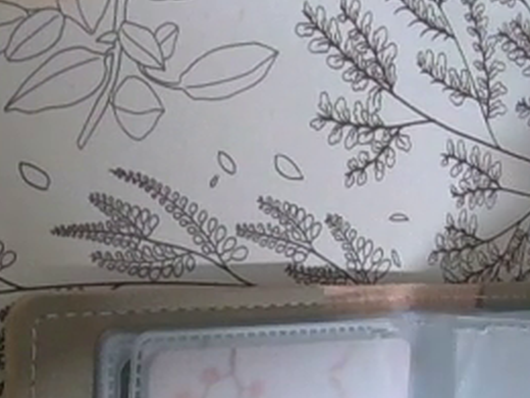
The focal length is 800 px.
Which is nearer to the camera, would you say: the surface at [10, 27] or the surface at [292, 66]?
Answer: the surface at [10, 27]
What distance separates the surface at [528, 104] from the camera, in mm?
Answer: 185mm
depth of the surface at [282, 95]
(Unit: mm)
Answer: 146mm
does the camera sit more than 200mm from the surface at [88, 108]
Answer: no
Let me know the depth of the surface at [468, 225]. (Unit: mm)
Answer: 175mm
